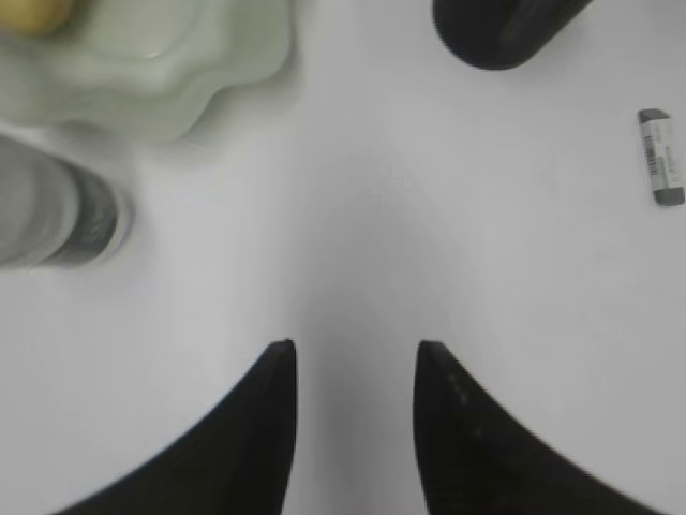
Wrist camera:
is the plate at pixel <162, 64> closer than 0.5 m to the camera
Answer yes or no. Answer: Yes.
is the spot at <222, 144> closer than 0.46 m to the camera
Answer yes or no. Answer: Yes.
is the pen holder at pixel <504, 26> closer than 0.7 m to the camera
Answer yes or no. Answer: Yes.
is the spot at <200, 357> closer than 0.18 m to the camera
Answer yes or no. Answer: No.
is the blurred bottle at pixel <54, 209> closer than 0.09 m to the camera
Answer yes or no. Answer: No.
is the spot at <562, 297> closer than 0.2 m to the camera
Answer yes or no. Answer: No.
